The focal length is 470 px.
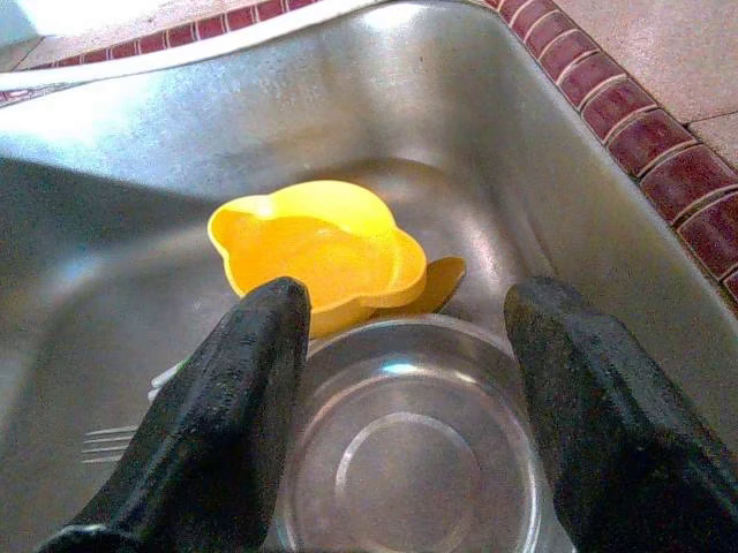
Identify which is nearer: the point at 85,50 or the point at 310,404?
the point at 310,404

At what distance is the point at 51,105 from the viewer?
11.01 inches

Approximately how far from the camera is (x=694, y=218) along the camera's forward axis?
0.393 feet

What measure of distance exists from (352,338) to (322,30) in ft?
0.564

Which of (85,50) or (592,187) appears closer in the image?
(592,187)

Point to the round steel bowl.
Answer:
[409, 442]

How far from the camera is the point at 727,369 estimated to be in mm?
101

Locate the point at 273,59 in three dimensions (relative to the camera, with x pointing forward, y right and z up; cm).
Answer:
(27.0, -5.4, 12.5)

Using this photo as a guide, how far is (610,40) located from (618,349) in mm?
159

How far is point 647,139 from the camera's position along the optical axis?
0.139 m

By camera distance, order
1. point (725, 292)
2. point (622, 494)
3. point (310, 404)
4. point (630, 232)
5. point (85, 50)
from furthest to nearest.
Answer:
point (85, 50) > point (310, 404) > point (630, 232) > point (725, 292) > point (622, 494)

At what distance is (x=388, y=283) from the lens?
25.5 cm

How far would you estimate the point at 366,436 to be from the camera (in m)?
0.232

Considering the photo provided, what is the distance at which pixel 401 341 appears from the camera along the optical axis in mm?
244

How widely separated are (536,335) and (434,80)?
8.17 inches

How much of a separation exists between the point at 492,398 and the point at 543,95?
0.452ft

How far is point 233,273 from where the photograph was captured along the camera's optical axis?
27.7 centimetres

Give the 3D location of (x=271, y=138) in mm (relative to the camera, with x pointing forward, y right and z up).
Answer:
(309, -63, 90)
